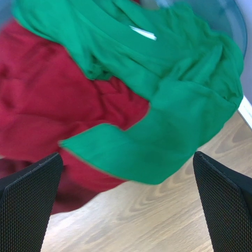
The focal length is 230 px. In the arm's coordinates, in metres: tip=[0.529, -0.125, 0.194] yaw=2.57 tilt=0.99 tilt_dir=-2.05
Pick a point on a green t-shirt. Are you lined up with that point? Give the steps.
Green t-shirt: at (162, 100)
Where the gripper would land if lowered vertically: (139, 157)
Gap right in the image: about 0.022 m
Gap up in the image: about 0.055 m
Image right, in the arm's axes = (cos(yaw), sin(yaw)) = (cos(2.57), sin(2.57)) = (-0.841, 0.541)
Image up, in the arm's axes = (-sin(yaw), cos(yaw)) = (-0.541, -0.841)
Move = gap right * image right + gap up * image up = 0.022 * (-0.841, 0.541) + 0.055 * (-0.541, -0.841) = (-0.048, -0.034) m
New position = tip + move = (0.529, -0.125) + (-0.048, -0.034) = (0.481, -0.159) m
Distance to move = sqrt((-0.048)^2 + (-0.034)^2) = 0.059 m
Lined up (within 0.02 m)? 0.059 >= 0.02, so no
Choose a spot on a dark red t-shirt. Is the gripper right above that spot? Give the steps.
Dark red t-shirt: at (41, 105)
Where the gripper would land if lowered vertically: (139, 157)
Gap right in the image: about -0.108 m
Gap up in the image: about 0.057 m
Image right, in the arm's axes = (cos(yaw), sin(yaw)) = (cos(2.57), sin(2.57)) = (-0.841, 0.541)
Image up, in the arm's axes = (-sin(yaw), cos(yaw)) = (-0.541, -0.841)
Move = gap right * image right + gap up * image up = -0.108 * (-0.841, 0.541) + 0.057 * (-0.541, -0.841) = (0.060, -0.106) m
New position = tip + move = (0.529, -0.125) + (0.060, -0.106) = (0.589, -0.231) m
Distance to move = sqrt(0.060^2 + (-0.106)^2) = 0.122 m
Lined up (within 0.02 m)? 0.122 >= 0.02, so no
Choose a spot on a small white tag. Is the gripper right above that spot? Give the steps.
Small white tag: at (143, 33)
Where the gripper would land if lowered vertically: (139, 157)
Gap right in the image: about 0.001 m
Gap up in the image: about 0.142 m
Image right, in the arm's axes = (cos(yaw), sin(yaw)) = (cos(2.57), sin(2.57)) = (-0.841, 0.541)
Image up, in the arm's axes = (-sin(yaw), cos(yaw)) = (-0.541, -0.841)
Move = gap right * image right + gap up * image up = 0.001 * (-0.841, 0.541) + 0.142 * (-0.541, -0.841) = (-0.078, -0.119) m
New position = tip + move = (0.529, -0.125) + (-0.078, -0.119) = (0.451, -0.244) m
Distance to move = sqrt((-0.078)^2 + (-0.119)^2) = 0.142 m
Lined up (within 0.02 m)? 0.142 >= 0.02, so no
